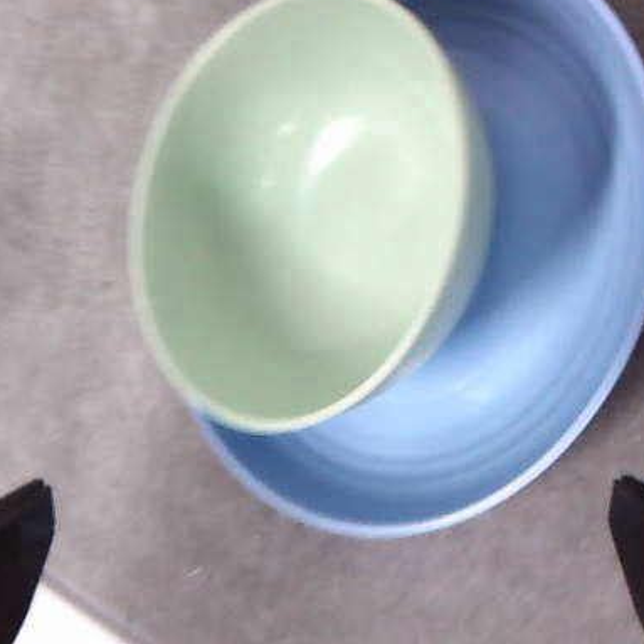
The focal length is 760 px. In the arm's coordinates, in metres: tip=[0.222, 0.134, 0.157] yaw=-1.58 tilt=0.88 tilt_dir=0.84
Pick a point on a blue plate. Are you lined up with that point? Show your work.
Blue plate: pixel (570, 256)
Going straight down, the gripper lands at: (634, 481)
Error right in the picture ≈ -0.013 m
Error up in the picture ≈ 0.067 m
Picture right, in the arm's axes = (cos(yaw), sin(yaw)) = (cos(-1.58), sin(-1.58)) = (-0.009, -1.000)
Picture up, in the arm's axes = (-sin(yaw), cos(yaw)) = (1.000, -0.009)
Move = error right × picture right + error up × picture up = -0.013 × (-0.009, -1.000) + 0.067 × (1.000, -0.009) = (0.067, 0.012) m
New position = tip + move = (0.222, 0.134) + (0.067, 0.012) = (0.289, 0.146) m
Length of the move = √(0.067² + 0.012²) = 0.068 m
Lined up (within 0.02 m)? 0.068 ≥ 0.02, so no
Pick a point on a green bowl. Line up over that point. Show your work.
Green bowl: pixel (301, 205)
Going straight down, the gripper lands at: (634, 481)
Error right in the picture ≈ -0.114 m
Error up in the picture ≈ 0.100 m
Picture right, in the arm's axes = (cos(yaw), sin(yaw)) = (cos(-1.58), sin(-1.58)) = (-0.009, -1.000)
Picture up, in the arm's axes = (-sin(yaw), cos(yaw)) = (1.000, -0.009)
Move = error right × picture right + error up × picture up = -0.114 × (-0.009, -1.000) + 0.100 × (1.000, -0.009) = (0.101, 0.113) m
New position = tip + move = (0.222, 0.134) + (0.101, 0.113) = (0.323, 0.247) m
Length of the move = √(0.101² + 0.113²) = 0.152 m
Lined up before moving (within 0.02 m)? 0.152 ≥ 0.02, so no
